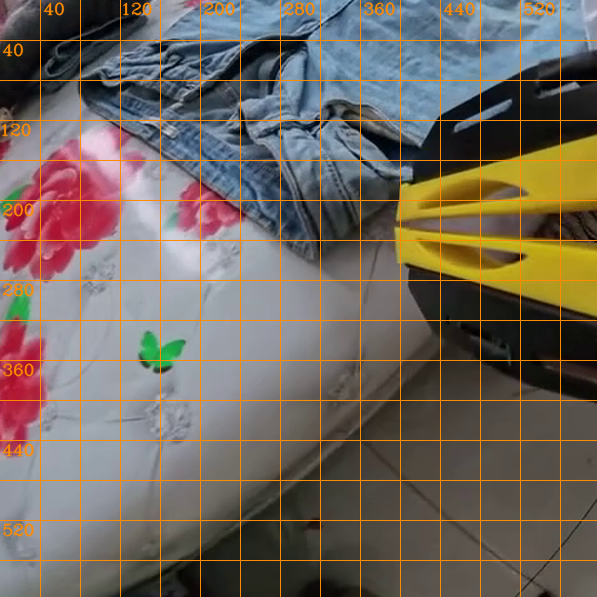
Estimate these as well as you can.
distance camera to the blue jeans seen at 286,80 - 29.1 centimetres
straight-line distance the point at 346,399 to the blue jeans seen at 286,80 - 27.0 centimetres
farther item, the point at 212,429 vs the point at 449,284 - The point at 212,429
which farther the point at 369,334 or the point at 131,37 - The point at 131,37
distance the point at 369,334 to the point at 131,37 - 60.9 centimetres
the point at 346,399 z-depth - 22.3 centimetres
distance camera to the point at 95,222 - 29.8 centimetres
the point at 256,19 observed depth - 40.4 centimetres
